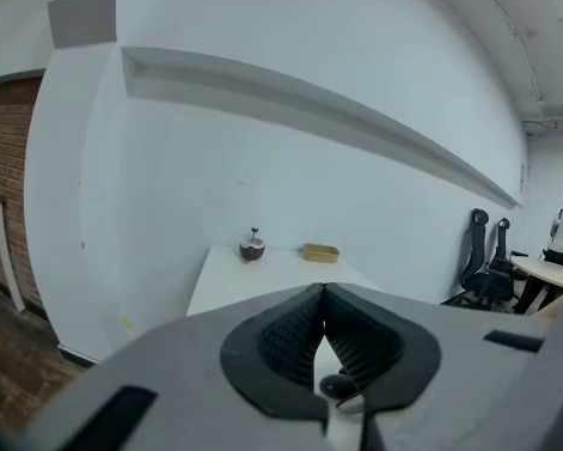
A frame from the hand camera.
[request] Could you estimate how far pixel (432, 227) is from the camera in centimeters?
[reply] 112
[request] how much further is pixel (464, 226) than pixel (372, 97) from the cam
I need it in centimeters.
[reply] 63
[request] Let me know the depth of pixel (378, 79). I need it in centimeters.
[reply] 61
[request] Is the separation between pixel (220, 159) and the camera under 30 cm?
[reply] no
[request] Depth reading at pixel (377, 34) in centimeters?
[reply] 53
